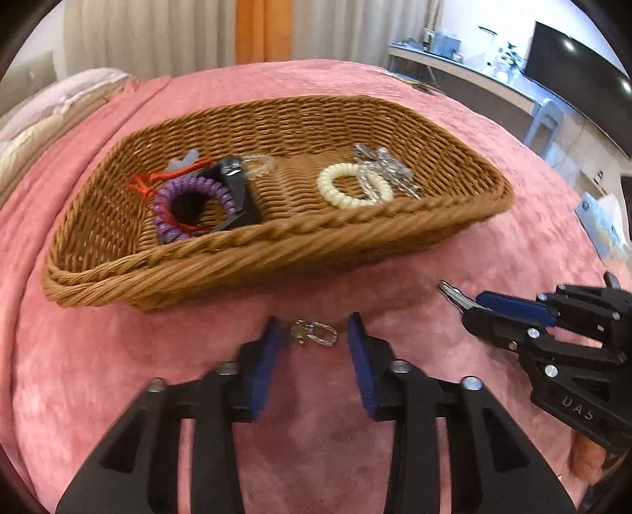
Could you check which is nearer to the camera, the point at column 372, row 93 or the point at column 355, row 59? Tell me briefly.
The point at column 372, row 93, I think.

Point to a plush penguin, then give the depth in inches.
No plush penguin in view, so I can't say.

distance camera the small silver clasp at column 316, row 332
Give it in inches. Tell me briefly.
4.8 inches or so.

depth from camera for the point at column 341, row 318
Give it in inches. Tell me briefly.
Estimated at 5.0 inches.

